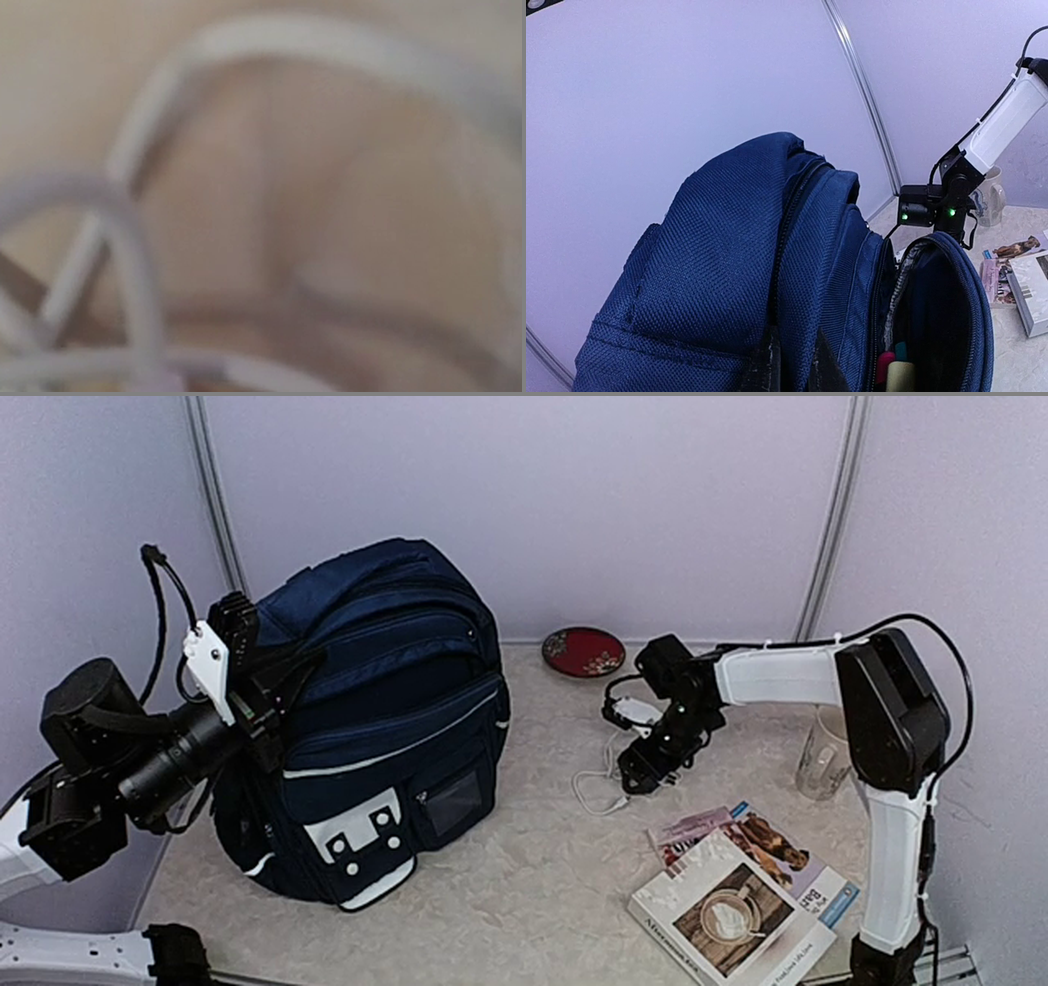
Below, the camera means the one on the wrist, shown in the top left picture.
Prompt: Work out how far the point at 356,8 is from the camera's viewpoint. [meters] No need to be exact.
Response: 0.09 m

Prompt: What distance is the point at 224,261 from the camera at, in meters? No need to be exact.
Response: 0.09 m

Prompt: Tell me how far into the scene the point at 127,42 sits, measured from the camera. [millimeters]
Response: 91 mm

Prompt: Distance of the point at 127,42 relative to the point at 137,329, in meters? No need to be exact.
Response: 0.03 m

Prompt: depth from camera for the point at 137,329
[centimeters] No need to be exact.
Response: 9 cm

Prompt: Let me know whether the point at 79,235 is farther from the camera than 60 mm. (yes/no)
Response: yes

